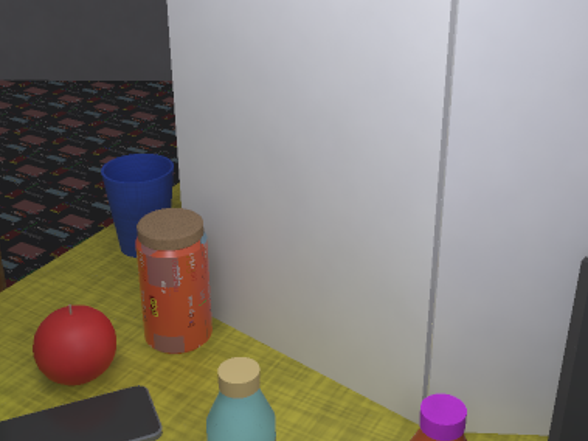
**what is distance of the cup near <137, 194> to the camera
(Unit: cm)**
98.5

**What's the distance from my viewpoint to the jar near <174, 280>? (Unit: cm)**
82.2

**Distance of the jar near <174, 280> relative to the cup near <137, 194>? (Unit: cm)**
19.7

**Say the depth of the point at <532, 300>. (Unit: cm)**
68.9

**Okay, the point at <219, 272> versus the point at <525, 406>: which one's closer to the camera?**
point at <525, 406>

**the depth at the phone near <65, 435>? (Unit: cm)**
75.8

**Quick one: depth of the point at <338, 24>? (Unit: cm)**
66.1

**The point at <211, 170> or the point at <540, 261>, which one's closer?**
point at <540, 261>

